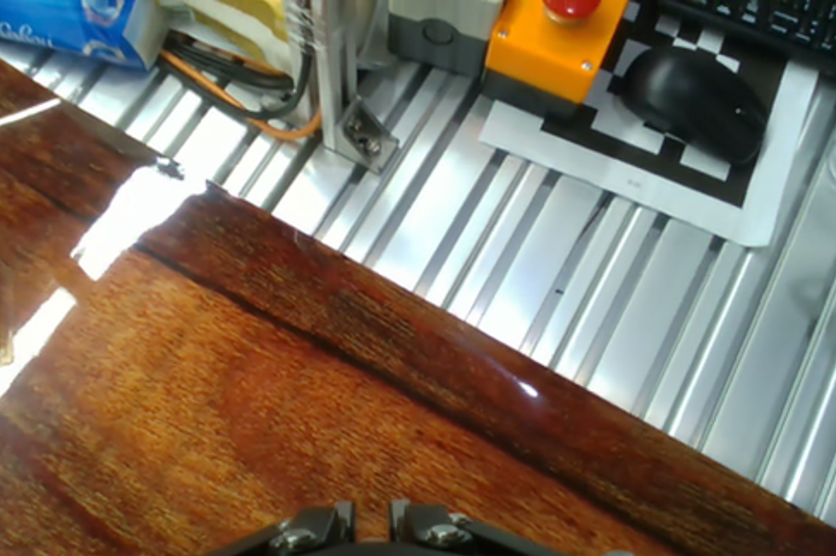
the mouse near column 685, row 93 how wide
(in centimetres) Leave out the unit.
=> 5.6
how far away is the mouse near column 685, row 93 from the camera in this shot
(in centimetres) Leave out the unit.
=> 53.3
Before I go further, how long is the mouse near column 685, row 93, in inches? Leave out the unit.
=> 4.0
